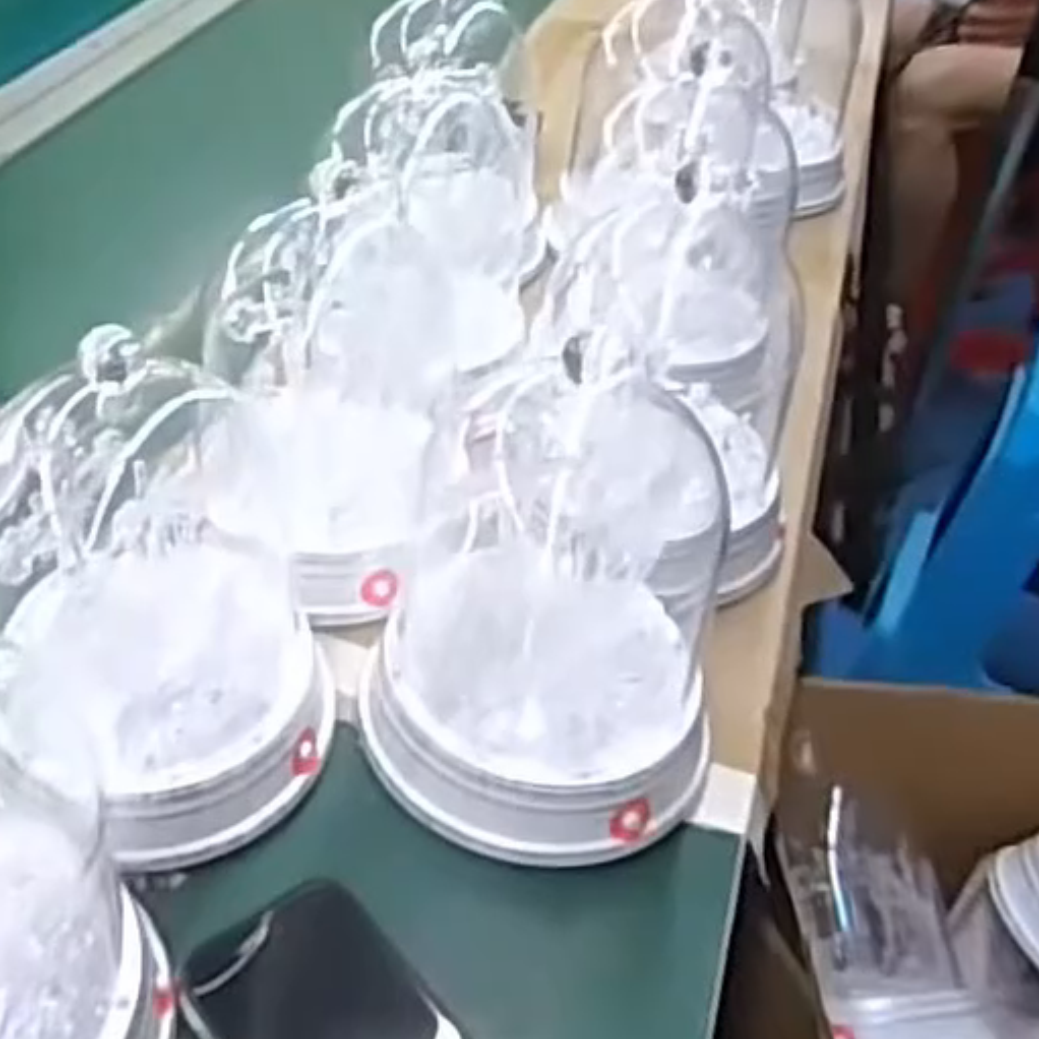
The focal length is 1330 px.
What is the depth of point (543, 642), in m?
0.49
